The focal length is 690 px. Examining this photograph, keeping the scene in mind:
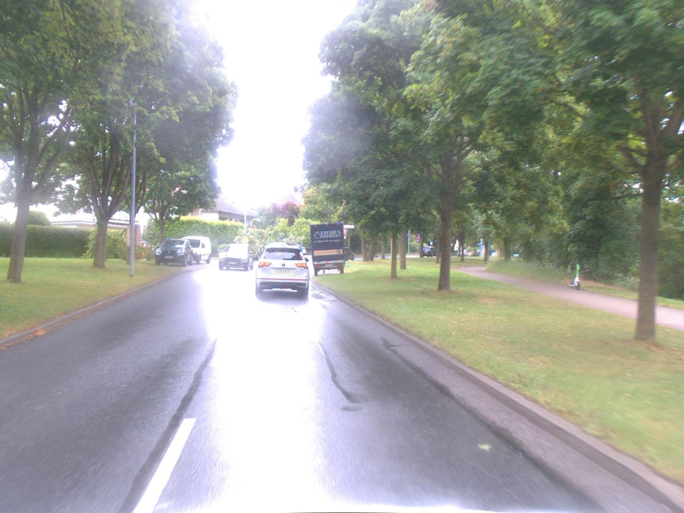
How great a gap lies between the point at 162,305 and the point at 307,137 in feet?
22.9

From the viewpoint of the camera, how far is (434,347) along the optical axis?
10526mm

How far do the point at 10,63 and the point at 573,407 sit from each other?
9184 mm

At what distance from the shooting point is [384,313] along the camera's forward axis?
15774 millimetres

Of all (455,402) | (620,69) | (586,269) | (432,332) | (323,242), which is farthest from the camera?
(323,242)

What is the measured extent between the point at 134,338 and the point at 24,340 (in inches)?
68.6

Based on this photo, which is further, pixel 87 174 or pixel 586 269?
pixel 586 269

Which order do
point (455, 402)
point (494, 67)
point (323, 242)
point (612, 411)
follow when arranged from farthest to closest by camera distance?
1. point (323, 242)
2. point (494, 67)
3. point (455, 402)
4. point (612, 411)

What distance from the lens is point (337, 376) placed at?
8.61m

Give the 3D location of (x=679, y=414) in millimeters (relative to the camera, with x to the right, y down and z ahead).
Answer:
(2894, 1291, 5934)

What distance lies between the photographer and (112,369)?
29.2ft

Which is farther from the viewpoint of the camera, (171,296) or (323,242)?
(323,242)

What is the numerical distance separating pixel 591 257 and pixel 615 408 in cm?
2889

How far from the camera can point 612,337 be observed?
36.4ft

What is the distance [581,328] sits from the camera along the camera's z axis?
13.1 meters

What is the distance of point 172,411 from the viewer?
666 centimetres

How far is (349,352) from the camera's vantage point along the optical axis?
10572 mm

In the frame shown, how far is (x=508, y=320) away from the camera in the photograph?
14019mm

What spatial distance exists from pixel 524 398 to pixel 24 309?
11.2 m

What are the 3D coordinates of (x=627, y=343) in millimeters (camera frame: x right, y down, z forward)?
(4317, 1248, 10440)

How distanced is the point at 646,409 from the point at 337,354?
5239 millimetres

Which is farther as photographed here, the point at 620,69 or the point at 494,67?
the point at 494,67

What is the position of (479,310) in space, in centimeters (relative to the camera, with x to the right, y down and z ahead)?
(317, 119, 1597)
